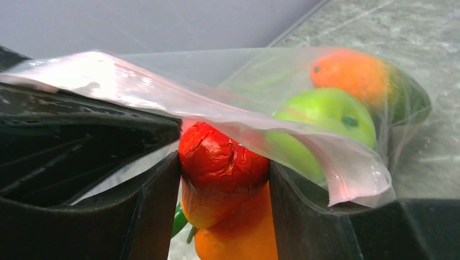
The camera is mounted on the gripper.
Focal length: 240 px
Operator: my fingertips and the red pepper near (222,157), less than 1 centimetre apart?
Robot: no
